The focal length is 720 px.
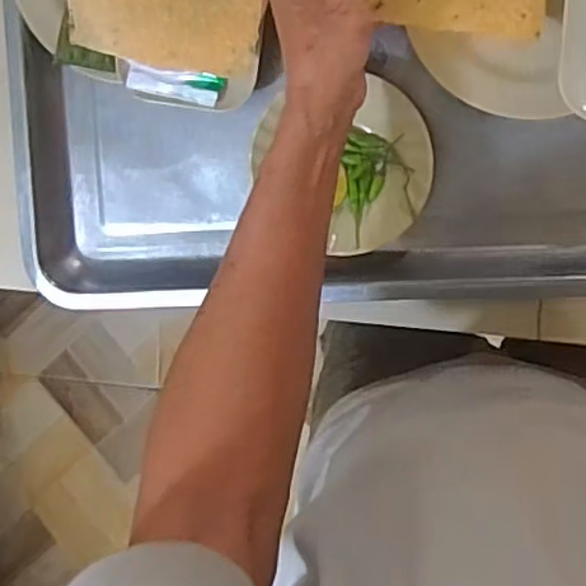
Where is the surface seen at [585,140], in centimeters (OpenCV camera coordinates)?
(20.3, -10.6, 47.3)

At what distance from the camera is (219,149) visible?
20.71 inches

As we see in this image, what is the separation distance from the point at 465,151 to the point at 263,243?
0.202m

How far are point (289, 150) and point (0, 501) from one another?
1424 mm

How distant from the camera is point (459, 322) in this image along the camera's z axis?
0.527 meters

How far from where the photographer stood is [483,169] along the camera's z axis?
1.627 ft

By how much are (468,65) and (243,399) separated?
0.262 metres

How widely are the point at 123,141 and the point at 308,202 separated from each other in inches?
8.74

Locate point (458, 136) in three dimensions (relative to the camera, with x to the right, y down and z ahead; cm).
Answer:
(11.9, -11.2, 49.2)

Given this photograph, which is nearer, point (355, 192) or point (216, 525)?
point (216, 525)

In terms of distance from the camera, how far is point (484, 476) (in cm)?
33.6

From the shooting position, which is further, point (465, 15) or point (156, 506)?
point (465, 15)

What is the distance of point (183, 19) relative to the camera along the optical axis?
1.459 ft

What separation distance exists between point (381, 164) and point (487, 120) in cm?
8.1

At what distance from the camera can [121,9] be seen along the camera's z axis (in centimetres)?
45.2

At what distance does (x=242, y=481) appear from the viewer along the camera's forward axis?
35.0 centimetres

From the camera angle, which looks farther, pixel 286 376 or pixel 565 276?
pixel 565 276

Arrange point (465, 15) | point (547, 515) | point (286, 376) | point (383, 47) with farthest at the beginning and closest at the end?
point (383, 47), point (465, 15), point (286, 376), point (547, 515)

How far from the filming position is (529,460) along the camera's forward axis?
0.344 metres

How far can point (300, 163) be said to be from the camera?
367mm

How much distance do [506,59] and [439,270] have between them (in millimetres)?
157

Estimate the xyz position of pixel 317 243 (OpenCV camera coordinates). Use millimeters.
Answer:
(14, -29, 385)

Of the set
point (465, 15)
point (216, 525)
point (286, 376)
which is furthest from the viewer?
point (465, 15)
